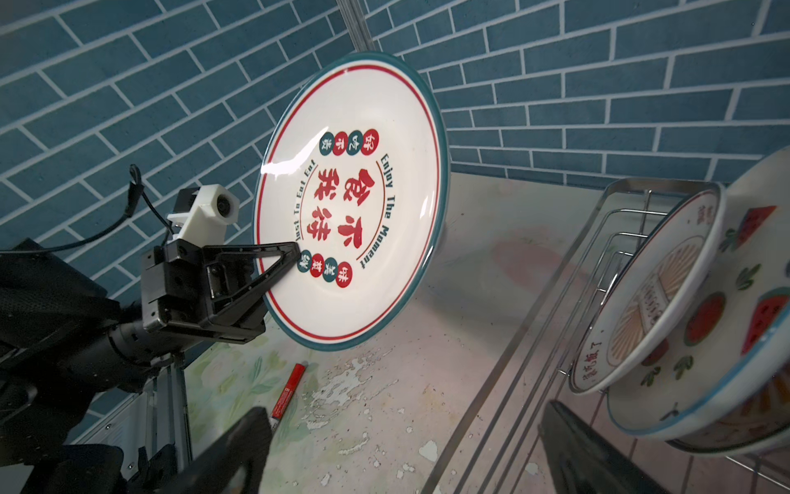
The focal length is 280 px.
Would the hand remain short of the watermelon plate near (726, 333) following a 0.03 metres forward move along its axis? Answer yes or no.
yes

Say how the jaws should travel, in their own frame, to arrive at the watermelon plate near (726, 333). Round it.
0.19 metres to the right, 0.02 metres down and 0.06 metres forward

